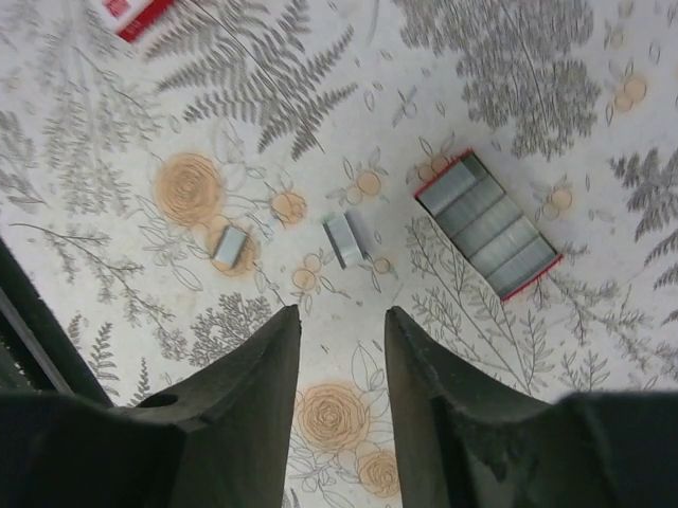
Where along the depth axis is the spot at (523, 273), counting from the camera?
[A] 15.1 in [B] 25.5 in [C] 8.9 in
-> C
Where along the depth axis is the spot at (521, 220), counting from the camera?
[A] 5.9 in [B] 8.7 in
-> B
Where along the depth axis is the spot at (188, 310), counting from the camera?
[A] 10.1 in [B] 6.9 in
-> A
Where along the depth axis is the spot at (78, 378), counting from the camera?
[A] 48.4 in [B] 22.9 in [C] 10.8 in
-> C
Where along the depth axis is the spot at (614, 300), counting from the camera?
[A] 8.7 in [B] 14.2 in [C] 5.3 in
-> A
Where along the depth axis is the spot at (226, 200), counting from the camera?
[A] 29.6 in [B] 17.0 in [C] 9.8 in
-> C
